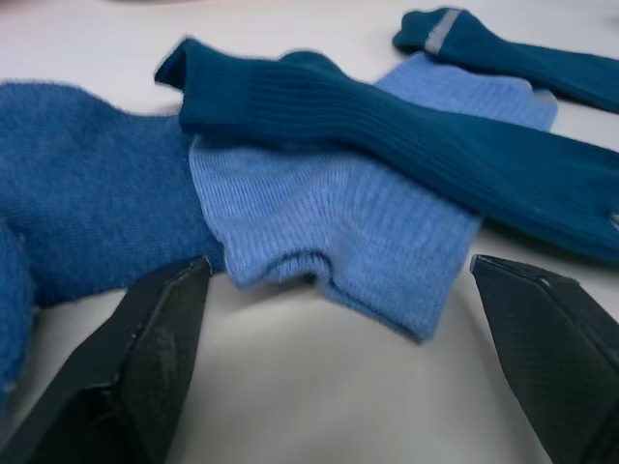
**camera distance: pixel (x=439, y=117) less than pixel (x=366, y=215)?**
Nope

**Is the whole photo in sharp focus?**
No, it looks somewhat soft, especially toward the background.

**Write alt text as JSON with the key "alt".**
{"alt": "Blue and teal knitted fabric items overlapping on a pale surface, with two dark gripper fingers in the foreground"}

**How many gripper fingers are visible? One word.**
Two

